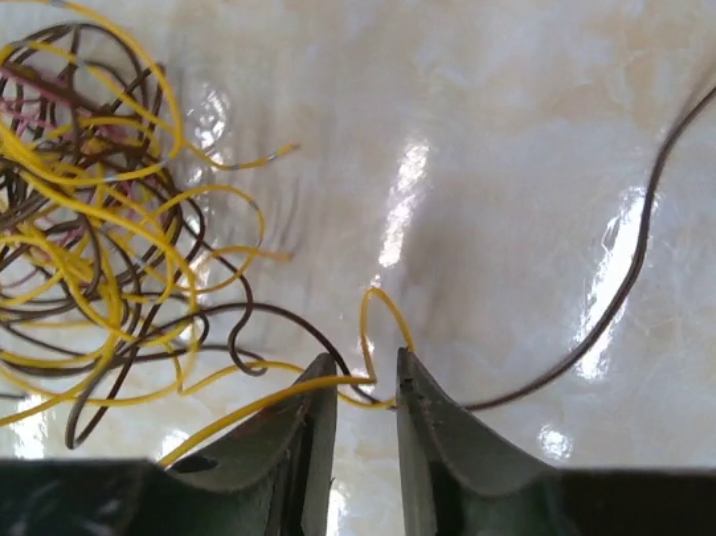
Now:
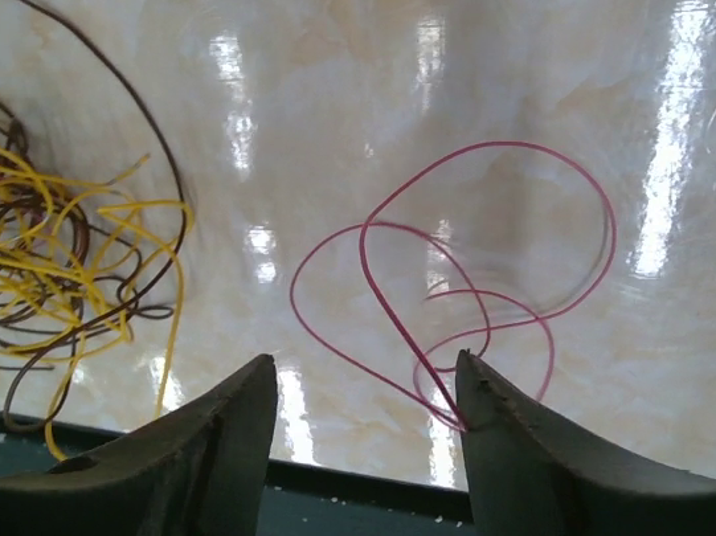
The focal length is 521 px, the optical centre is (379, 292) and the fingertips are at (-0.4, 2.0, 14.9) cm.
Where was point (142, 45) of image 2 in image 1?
[364, 34]
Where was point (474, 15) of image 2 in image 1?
out of view
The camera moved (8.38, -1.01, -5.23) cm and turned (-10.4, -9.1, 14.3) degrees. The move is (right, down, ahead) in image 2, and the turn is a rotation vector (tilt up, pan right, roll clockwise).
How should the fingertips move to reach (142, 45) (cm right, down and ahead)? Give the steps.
Match in image 1: (364, 34)
Lens distortion: small
Corrected for the turn = (364, 34) rotated by (10.4, 9.1, -14.3) degrees = (366, -93)
Shift in x = 366 - 142 = 224 px
Pixels from centre = 366 - 379 = -13 px
Depth = (focal length * move right - pixels from centre * move ahead) / shift = (521 * 8.38 - (-13) * (-5.23)) / 224 = (4365.98 - 67.99) / 224 = 4297.99 / 224 = 19.2 cm
Right of the camera: about -8.9 cm
Down from the camera: about -9.3 cm
Offset = (right, down, depth) - fingertips = (-8.9, -9.3, 19.2) - (-0.4, 2.0, 14.9) = (-8.5, -11.3, 4.3) cm
Between the fingers? no
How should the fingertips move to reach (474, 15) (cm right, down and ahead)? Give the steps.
Match in image 1: out of view, so can't triangulate
Depth: about 15.6 cm
Right of the camera = (x - centre x) * depth / focal length = (474 - 379) * 15.6 / 521 = 2.8 cm
Down from the camera = (y - centre y) * depth / focal length = (15 - 292) * 15.6 / 521 = -8.3 cm
Offset = (right, down, depth) - fingertips = (2.8, -8.3, 15.6) - (-0.4, 2.0, 14.9) = (3.2, -10.3, 0.7) cm
Between the fingers? no
